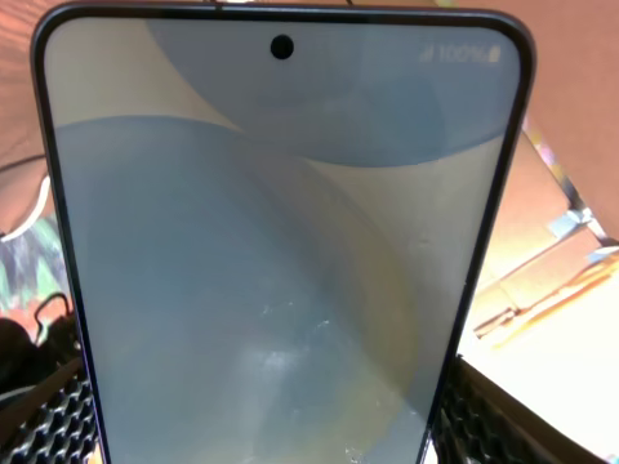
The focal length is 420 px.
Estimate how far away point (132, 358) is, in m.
0.082
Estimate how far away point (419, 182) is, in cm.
6.7
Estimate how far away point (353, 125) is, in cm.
6.3
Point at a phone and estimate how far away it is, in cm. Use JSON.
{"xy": [280, 139], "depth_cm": 6.5}
